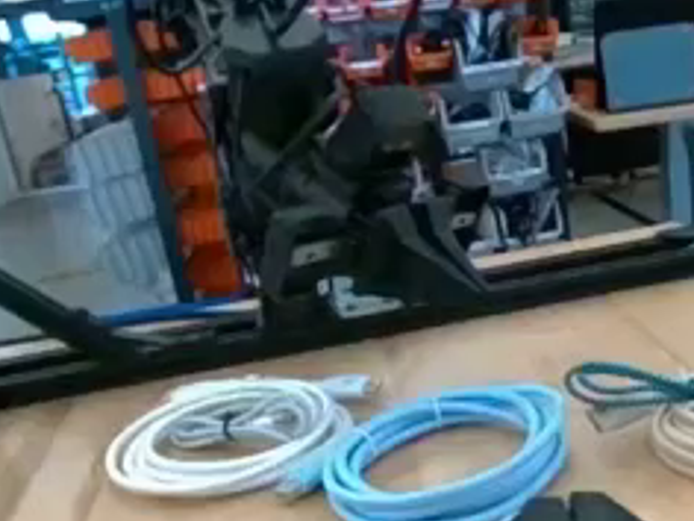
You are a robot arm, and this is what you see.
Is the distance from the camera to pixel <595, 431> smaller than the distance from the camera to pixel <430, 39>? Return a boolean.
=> True
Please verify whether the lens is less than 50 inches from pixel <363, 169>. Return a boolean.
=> True
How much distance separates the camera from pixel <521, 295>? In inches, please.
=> About 30.0 inches
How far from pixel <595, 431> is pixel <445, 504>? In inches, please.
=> About 4.7 inches
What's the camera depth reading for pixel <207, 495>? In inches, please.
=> About 21.0 inches
